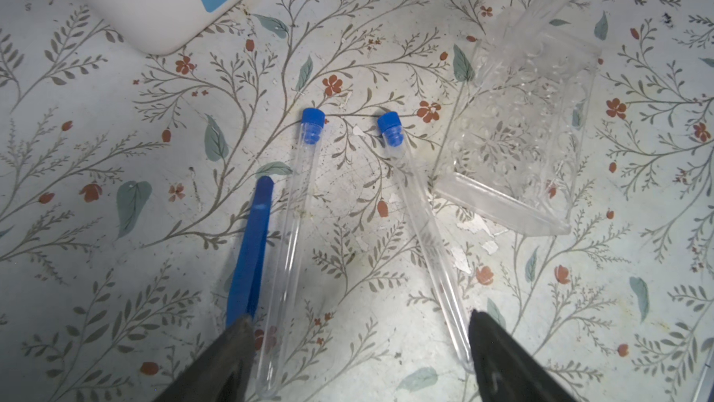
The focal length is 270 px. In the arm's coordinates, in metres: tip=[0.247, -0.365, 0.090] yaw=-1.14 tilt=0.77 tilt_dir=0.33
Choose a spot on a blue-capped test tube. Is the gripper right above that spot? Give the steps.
Blue-capped test tube: at (284, 282)
Going straight down, the gripper lands at: (347, 301)
Gap right in the picture ≈ -0.039 m
Gap up in the picture ≈ 0.010 m
Picture right, in the arm's axes = (cos(yaw), sin(yaw)) = (cos(-1.14), sin(-1.14)) = (0.418, -0.909)
Picture up, in the arm's axes = (-sin(yaw), cos(yaw)) = (0.909, 0.418)
Move = gap right × picture right + gap up × picture up = -0.039 × (0.418, -0.909) + 0.010 × (0.909, 0.418) = (-0.007, 0.040) m
New position = tip + move = (0.247, -0.365) + (-0.007, 0.040) = (0.240, -0.325) m
Length of the move = √((-0.007)² + 0.040²) = 0.041 m
Lined up (within 0.02 m)? 0.041 ≥ 0.02, so no
